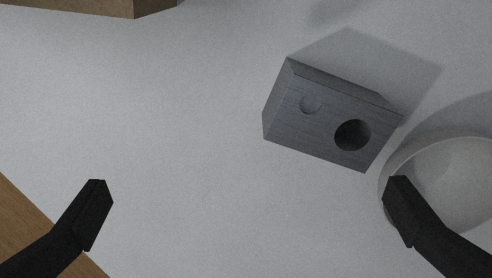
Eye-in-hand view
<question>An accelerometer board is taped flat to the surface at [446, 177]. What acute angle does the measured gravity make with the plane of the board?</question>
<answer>48 degrees.</answer>
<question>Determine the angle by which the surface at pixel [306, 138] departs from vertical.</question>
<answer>90 degrees.</answer>
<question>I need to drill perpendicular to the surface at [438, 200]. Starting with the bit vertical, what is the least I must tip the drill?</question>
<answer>50 degrees.</answer>
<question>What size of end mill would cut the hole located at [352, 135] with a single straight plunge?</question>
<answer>0.023 m.</answer>
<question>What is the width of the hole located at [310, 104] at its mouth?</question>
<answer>0.014 m.</answer>
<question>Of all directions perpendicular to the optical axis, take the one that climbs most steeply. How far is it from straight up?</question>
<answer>62 degrees.</answer>
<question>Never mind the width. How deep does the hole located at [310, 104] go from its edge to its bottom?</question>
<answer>0.003 m.</answer>
